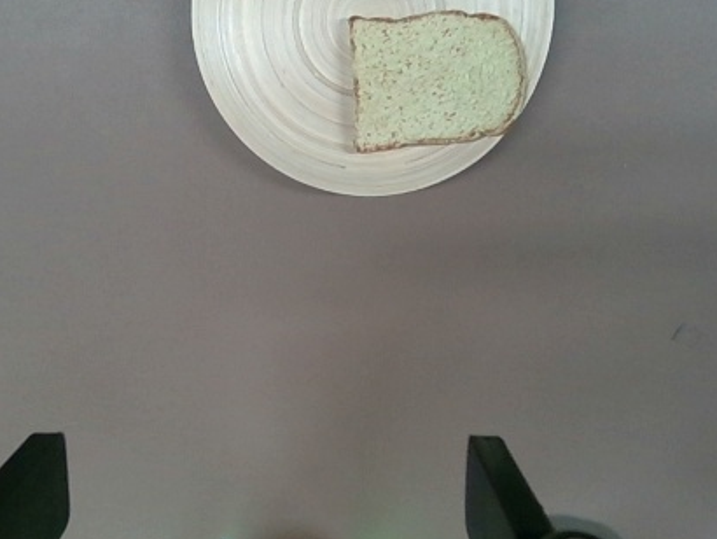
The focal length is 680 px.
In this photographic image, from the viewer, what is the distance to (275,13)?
1.876 feet

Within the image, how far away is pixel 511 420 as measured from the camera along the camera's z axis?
0.717 metres

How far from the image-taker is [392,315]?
67.7 centimetres

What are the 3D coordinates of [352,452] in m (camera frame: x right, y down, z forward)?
(-0.008, 0.189, 0.720)

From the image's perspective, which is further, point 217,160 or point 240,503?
point 240,503

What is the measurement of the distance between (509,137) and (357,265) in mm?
186

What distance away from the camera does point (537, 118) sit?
0.627 metres

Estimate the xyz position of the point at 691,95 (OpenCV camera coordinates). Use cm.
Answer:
(30.1, -15.8, 62.3)

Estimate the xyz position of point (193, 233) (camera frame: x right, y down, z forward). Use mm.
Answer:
(-159, -35, 642)

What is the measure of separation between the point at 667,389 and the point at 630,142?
0.257 m

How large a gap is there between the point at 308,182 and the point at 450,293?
179 millimetres

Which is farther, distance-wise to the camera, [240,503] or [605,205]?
[240,503]

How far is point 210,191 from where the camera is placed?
63.2 cm

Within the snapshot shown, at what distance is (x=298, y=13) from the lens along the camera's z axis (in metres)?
0.576

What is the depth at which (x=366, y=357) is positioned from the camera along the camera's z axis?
2.261ft

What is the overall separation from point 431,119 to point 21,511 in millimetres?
495

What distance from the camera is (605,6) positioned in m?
0.598

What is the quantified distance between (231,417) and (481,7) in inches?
18.18

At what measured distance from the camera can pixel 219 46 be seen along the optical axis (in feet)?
1.849

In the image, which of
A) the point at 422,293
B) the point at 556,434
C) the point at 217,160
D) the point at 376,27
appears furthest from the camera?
the point at 556,434

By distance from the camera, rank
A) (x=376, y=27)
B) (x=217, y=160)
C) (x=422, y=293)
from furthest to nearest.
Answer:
(x=422, y=293)
(x=217, y=160)
(x=376, y=27)

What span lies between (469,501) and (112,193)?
546mm

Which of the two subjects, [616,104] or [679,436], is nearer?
[616,104]
